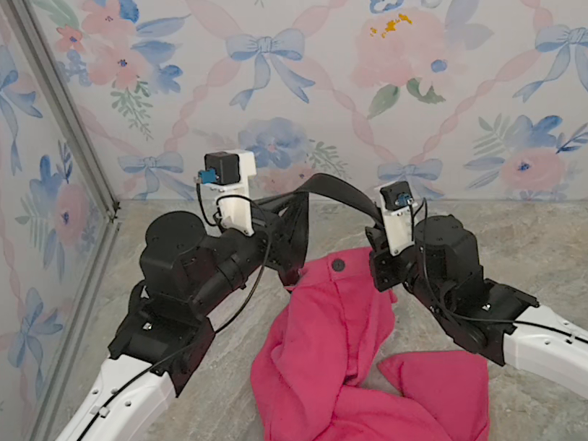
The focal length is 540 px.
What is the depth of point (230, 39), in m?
0.970
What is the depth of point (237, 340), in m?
1.009
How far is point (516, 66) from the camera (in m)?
1.008
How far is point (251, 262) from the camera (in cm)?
60.8
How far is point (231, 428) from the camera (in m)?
0.908
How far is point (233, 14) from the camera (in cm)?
94.1
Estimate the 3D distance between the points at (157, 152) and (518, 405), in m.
0.882
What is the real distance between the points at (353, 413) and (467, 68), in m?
0.658
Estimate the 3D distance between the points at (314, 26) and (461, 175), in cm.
47.4
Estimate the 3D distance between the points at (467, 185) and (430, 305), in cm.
65.8
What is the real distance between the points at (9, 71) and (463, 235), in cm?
81.0
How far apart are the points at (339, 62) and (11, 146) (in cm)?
59.1
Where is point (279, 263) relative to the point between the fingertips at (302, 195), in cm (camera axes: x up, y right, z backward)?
-8.4, -2.2, 6.6
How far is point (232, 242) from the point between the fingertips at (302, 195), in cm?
12.5
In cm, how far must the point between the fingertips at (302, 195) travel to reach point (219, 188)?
13.5
